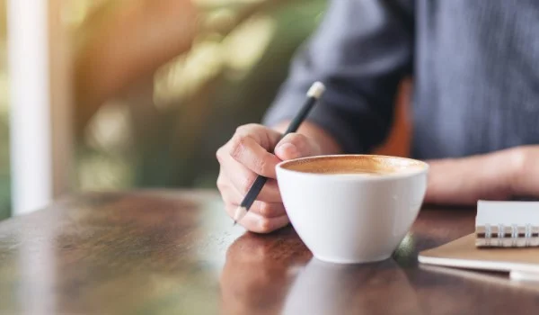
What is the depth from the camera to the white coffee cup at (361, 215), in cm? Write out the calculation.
Opposite edges: (278, 187), (426, 187)
Physical span across the line of sight: about 13.5 cm
Span in the image = 426 - 278 = 148 px
Focal length: about 680 px
Depth = focal length * physical span / span in the image = 680 * 13.5 / 148 = 62.0 cm
